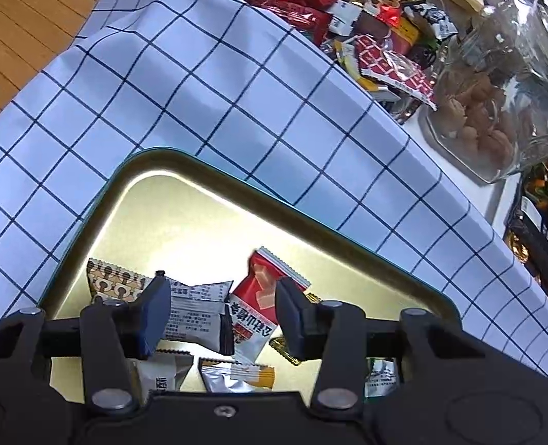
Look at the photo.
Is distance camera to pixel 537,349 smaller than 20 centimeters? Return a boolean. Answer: False
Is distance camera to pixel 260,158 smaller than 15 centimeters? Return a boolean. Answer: False
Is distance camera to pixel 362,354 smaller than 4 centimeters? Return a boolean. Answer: False
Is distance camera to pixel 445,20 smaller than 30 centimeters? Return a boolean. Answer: False
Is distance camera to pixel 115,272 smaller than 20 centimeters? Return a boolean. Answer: False
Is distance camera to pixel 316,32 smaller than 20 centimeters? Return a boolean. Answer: False
